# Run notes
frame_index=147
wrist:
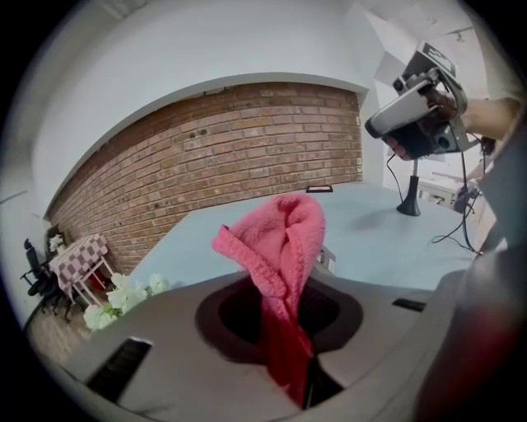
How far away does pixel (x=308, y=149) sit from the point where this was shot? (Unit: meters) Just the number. 0.720
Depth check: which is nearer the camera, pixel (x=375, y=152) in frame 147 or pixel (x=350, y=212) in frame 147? pixel (x=350, y=212) in frame 147
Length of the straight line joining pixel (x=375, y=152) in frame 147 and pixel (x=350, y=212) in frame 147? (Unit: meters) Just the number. 0.612
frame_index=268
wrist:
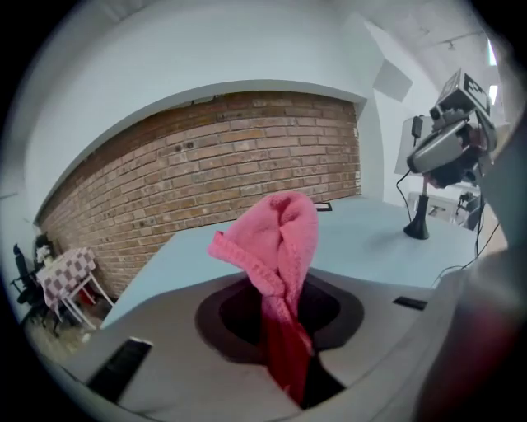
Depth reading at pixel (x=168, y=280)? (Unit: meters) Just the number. 0.277
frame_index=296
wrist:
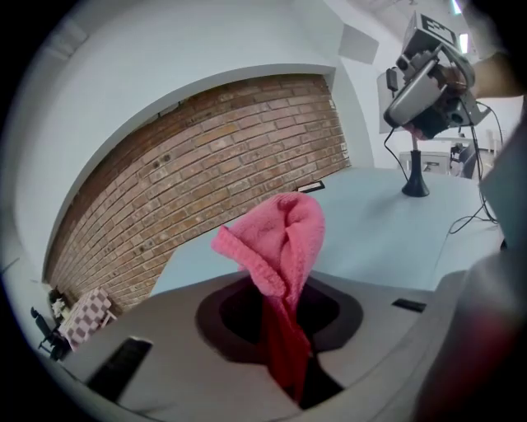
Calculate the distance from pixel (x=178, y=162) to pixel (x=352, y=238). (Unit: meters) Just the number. 0.770
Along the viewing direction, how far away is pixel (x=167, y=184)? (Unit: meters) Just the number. 0.531
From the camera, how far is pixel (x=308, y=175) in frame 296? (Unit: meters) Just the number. 0.727
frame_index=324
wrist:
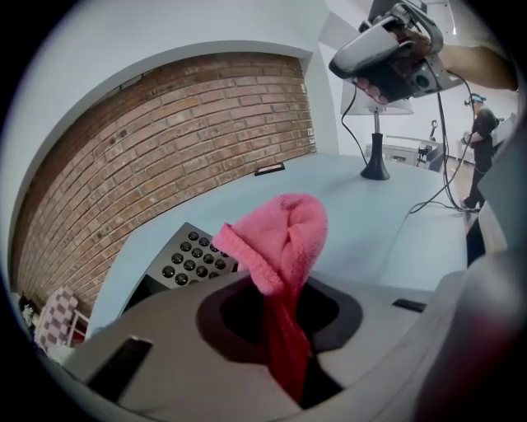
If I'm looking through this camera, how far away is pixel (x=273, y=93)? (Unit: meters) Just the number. 0.562
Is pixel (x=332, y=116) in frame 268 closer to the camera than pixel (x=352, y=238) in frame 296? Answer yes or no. no
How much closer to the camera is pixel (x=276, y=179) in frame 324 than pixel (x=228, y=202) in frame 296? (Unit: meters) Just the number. 0.151
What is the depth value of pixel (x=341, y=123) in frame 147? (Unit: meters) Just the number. 0.679
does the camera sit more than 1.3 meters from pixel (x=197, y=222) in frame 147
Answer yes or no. no
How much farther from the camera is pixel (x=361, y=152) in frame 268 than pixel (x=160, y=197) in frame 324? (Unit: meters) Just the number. 0.216
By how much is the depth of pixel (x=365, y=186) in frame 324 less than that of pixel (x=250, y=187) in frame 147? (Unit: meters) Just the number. 0.452
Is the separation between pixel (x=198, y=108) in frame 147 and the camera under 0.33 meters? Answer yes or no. no
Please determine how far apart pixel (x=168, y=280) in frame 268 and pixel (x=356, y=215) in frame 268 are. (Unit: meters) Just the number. 0.761
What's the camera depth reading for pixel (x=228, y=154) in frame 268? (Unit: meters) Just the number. 0.599
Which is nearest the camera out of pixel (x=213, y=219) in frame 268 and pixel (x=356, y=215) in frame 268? pixel (x=356, y=215) in frame 268
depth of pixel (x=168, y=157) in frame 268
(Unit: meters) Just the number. 0.535
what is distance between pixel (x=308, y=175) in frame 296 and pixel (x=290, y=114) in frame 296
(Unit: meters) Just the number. 0.379
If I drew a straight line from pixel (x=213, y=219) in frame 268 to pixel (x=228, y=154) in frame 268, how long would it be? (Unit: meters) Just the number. 0.362
